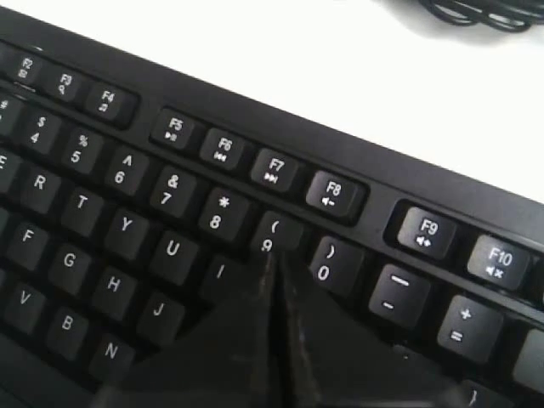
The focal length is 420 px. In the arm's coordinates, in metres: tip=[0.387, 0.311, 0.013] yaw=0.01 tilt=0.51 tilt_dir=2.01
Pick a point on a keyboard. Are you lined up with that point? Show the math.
Keyboard: at (148, 178)
Going straight down, the gripper lands at: (281, 301)
Gap right in the image ~ -0.048 m
Gap up in the image ~ 0.038 m
Image right, in the arm's axes = (cos(yaw), sin(yaw)) = (cos(0.01), sin(0.01)) = (1.000, 0.010)
Image up, in the arm's axes = (-sin(yaw), cos(yaw)) = (-0.010, 1.000)
Move = gap right * image right + gap up * image up = -0.048 * (1.000, 0.010) + 0.038 * (-0.010, 1.000) = (-0.048, 0.038) m
New position = tip + move = (0.387, 0.311) + (-0.048, 0.038) = (0.339, 0.349) m
Length of the move = sqrt((-0.048)**2 + 0.038**2) = 0.061 m
Lined up (within 0.02 m)? 0.061 >= 0.02, so no
